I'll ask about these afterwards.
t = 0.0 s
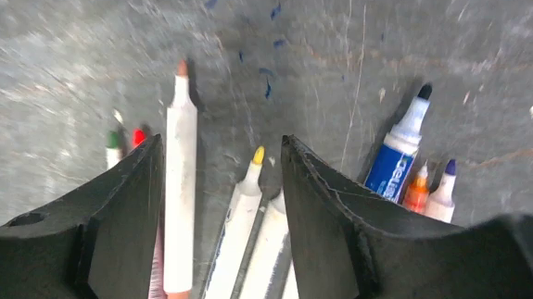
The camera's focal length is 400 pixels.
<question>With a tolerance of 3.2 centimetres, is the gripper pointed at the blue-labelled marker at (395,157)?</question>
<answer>Nope</answer>
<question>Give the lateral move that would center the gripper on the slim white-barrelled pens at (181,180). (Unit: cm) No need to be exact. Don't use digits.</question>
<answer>Left: two centimetres</answer>
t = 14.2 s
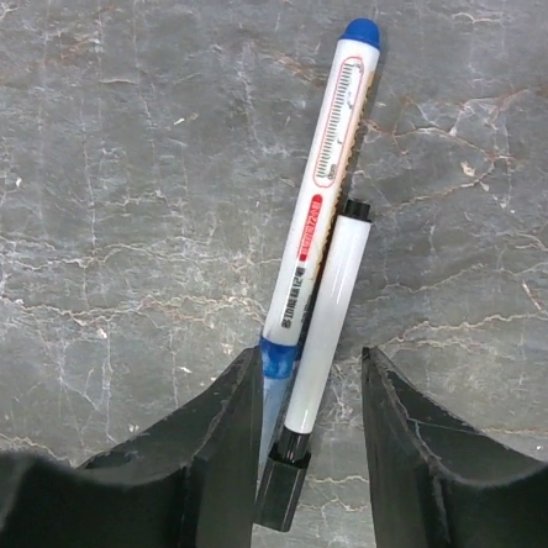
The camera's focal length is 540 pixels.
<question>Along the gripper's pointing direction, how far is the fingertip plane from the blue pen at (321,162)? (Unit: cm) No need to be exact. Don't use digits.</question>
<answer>Four centimetres</answer>
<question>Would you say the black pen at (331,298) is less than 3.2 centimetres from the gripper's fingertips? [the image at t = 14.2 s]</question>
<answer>Yep</answer>
